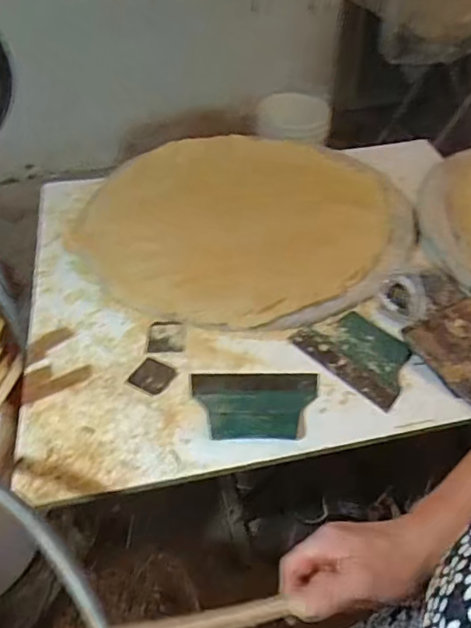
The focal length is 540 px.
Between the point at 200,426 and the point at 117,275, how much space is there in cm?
35.9

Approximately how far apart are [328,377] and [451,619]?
1.985ft

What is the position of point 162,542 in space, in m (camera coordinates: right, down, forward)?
(-0.175, 0.553, 1.336)

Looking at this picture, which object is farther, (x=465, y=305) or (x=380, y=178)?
(x=380, y=178)

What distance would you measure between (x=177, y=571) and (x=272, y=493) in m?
0.341

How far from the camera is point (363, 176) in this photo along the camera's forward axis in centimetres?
117.9

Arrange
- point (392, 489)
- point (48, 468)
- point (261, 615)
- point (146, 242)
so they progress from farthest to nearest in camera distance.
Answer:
point (392, 489) > point (146, 242) > point (48, 468) > point (261, 615)

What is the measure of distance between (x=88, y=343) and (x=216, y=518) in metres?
0.656

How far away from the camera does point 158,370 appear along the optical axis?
2.841ft

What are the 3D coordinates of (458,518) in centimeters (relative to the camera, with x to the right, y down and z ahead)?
(17.2, 15.7, 41.6)

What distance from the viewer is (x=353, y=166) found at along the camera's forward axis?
1213mm

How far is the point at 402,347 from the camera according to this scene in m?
0.858

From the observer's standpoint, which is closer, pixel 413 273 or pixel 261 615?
pixel 261 615

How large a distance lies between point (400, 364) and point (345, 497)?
2.003ft

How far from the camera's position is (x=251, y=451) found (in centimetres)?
75.0

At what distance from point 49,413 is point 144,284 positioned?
283 mm

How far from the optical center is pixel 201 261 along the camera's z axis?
992 mm

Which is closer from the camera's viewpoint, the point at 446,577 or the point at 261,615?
the point at 446,577

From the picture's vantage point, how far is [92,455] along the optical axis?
758 mm

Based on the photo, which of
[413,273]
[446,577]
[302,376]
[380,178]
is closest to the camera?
[446,577]

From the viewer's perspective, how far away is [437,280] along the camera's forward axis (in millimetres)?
942

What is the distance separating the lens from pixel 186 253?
3.346 ft

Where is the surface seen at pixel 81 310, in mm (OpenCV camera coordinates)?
(-271, -7, 964)
